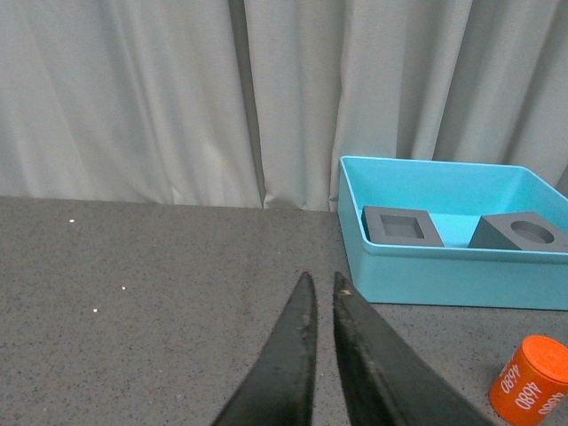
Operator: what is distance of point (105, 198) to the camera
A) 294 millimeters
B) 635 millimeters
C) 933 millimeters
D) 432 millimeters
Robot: B)
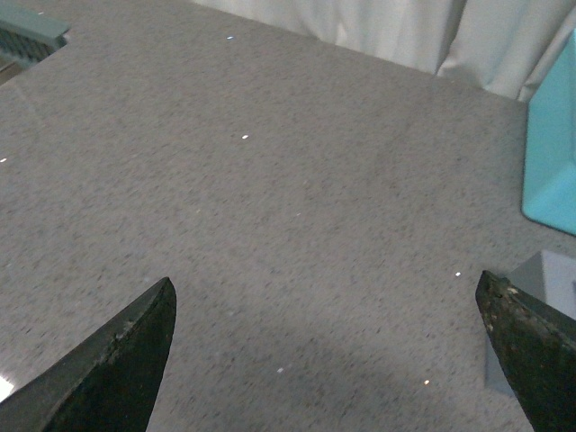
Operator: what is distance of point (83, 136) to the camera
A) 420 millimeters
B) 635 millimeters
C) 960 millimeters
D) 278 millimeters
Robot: A)
